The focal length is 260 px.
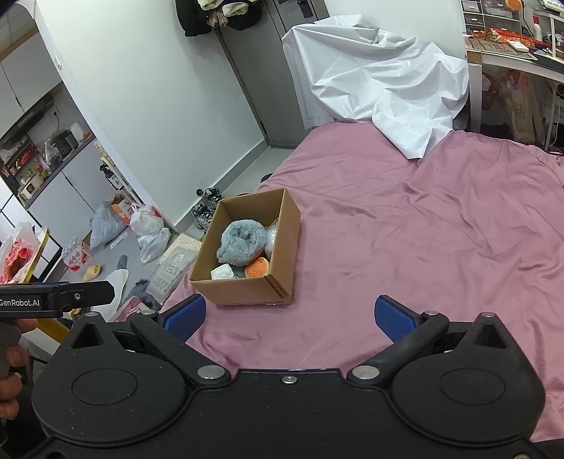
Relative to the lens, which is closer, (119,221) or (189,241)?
(189,241)

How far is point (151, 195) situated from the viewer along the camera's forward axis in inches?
52.71

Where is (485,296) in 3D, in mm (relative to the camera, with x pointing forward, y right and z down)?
(287, 277, 89)

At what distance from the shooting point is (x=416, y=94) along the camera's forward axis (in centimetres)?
67.2

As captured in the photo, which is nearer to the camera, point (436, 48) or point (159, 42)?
point (436, 48)

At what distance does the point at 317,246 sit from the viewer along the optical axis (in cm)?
49.7

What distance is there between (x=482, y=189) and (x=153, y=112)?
4.900 feet

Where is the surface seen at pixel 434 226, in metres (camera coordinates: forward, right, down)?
(0.415, 0.257, -0.011)

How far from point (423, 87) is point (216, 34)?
1.350m

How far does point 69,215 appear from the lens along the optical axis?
177.6cm

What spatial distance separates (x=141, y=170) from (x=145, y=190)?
0.393 ft

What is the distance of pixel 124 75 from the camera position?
99.2 centimetres

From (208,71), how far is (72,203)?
1.698m

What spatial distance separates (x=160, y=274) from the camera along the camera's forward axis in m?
1.258

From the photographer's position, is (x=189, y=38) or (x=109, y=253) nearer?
(x=189, y=38)

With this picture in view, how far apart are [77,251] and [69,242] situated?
18.0 centimetres

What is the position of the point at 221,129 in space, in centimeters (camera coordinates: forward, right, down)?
(157.6, -43.5, -66.7)

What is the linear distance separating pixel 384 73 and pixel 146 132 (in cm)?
120.1

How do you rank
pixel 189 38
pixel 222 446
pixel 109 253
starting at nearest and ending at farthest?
pixel 222 446, pixel 189 38, pixel 109 253

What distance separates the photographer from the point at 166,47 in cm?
109.1

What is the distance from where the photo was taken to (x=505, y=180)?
0.408 meters

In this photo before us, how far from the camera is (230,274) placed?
1.517ft

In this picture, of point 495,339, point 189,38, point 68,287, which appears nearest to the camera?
point 495,339
